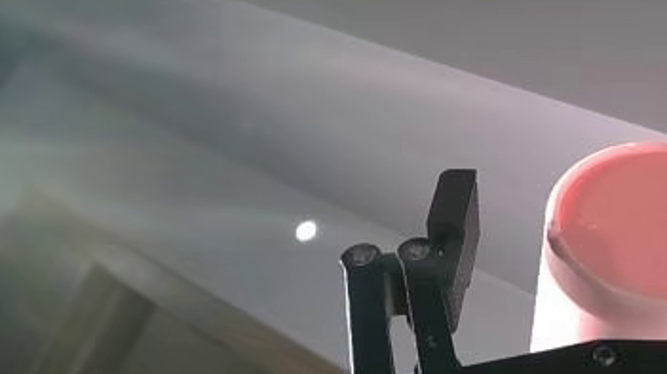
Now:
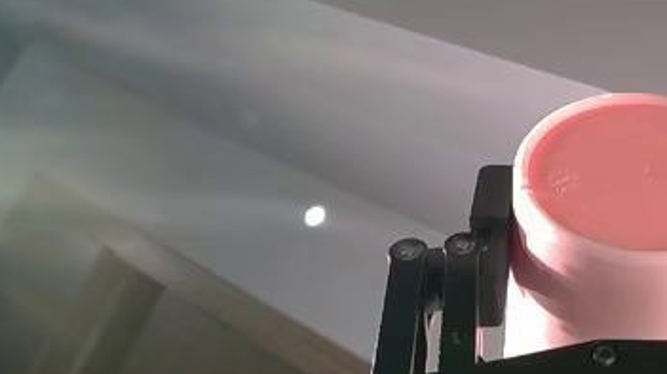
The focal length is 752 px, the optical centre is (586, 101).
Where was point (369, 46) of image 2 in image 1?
[366, 65]
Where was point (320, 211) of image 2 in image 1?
[311, 226]
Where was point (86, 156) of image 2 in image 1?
[79, 170]
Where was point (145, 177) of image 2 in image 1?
[138, 191]
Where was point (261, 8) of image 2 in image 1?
[259, 27]
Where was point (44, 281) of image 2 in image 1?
[35, 296]
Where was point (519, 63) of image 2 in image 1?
[515, 85]
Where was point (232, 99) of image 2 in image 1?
[228, 115]
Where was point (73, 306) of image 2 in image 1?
[64, 321]
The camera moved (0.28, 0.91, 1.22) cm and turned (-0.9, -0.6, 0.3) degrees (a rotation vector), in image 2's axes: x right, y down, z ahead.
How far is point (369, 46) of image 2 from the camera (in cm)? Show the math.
In image 1: (366, 65)
Lens distortion: small
Without the rotation = (366, 65) rotated by (0.9, 0.6, -0.3) degrees = (374, 54)
Parallax in y = 54 − 46 = 8 px, too small to triangulate
Depth by eye ≈ 89.8 cm
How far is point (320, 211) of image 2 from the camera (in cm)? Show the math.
In image 1: (311, 226)
Lens distortion: small
Without the rotation = (311, 226) rotated by (0.9, 0.6, -0.3) degrees = (321, 215)
Parallax in y = 215 − 211 = 4 px, too small to triangulate
Depth by eye ≈ 136.6 cm
